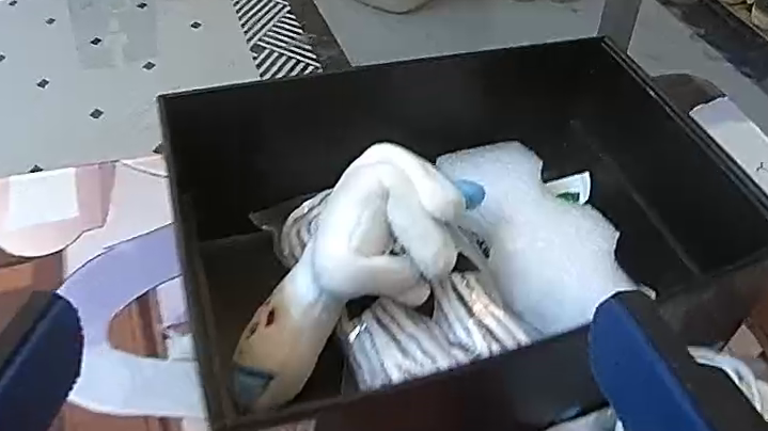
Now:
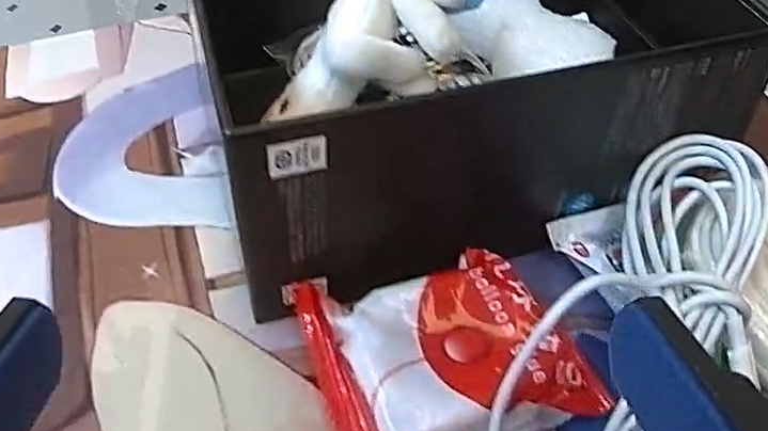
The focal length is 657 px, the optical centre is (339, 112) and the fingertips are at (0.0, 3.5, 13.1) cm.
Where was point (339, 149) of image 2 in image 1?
[328, 429]
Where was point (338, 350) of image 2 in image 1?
out of view
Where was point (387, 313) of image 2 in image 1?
out of view
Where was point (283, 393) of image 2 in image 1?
out of view
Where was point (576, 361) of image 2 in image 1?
out of view
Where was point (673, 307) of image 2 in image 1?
out of view
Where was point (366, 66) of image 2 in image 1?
[356, 286]
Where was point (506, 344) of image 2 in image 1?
out of view
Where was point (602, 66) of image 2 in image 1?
[602, 311]
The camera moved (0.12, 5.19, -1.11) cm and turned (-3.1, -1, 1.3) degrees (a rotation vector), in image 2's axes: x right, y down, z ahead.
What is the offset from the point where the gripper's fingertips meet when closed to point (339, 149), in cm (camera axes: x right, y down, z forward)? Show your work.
Same point in image 1: (328, 429)
Lens distortion: too large to triangulate
Depth by eye: about 14.3 cm
Right of the camera = (x - centre x) * depth / focal length = (339 - 339) * 14.3 / 657 = 0.0 cm
Down from the camera = (y - centre y) * depth / focal length = (149 - 112) * 14.3 / 657 = 0.8 cm
From the fingertips = (right, down, depth) - fingertips = (0.0, 0.8, 14.3) - (0.0, 3.5, 13.1) = (0.0, -2.7, 1.2) cm
Between the fingers? no
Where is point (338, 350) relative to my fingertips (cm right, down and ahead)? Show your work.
Same point in image 1: out of view, so can't triangulate
Depth by eye: about 15.6 cm
Right of the camera: about 0.0 cm
Down from the camera: about 5.9 cm
From the fingertips = (right, down, depth) - fingertips = (0.0, 5.9, 15.6) - (0.0, 3.5, 13.1) = (0.0, 2.4, 2.5) cm
Between the fingers? no
